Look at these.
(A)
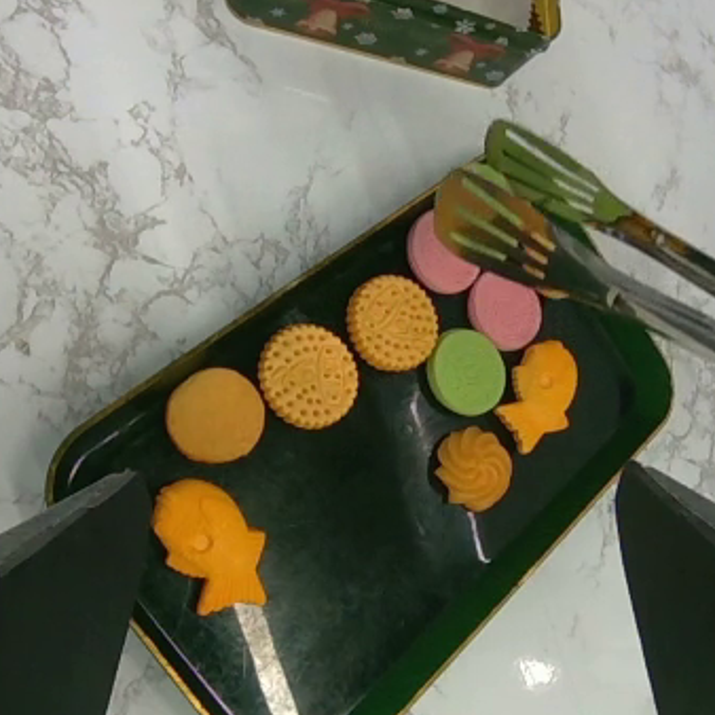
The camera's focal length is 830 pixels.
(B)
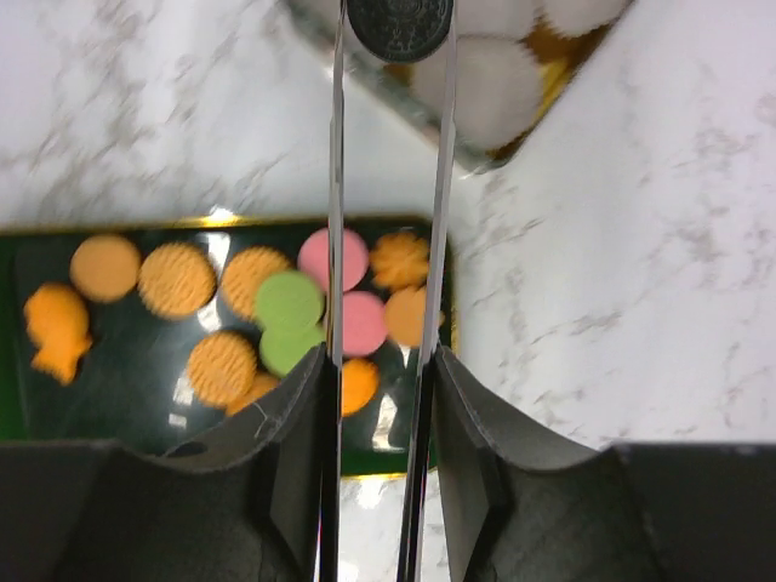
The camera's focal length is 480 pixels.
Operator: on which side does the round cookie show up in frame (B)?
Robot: Left.
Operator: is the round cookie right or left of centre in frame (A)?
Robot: Left.
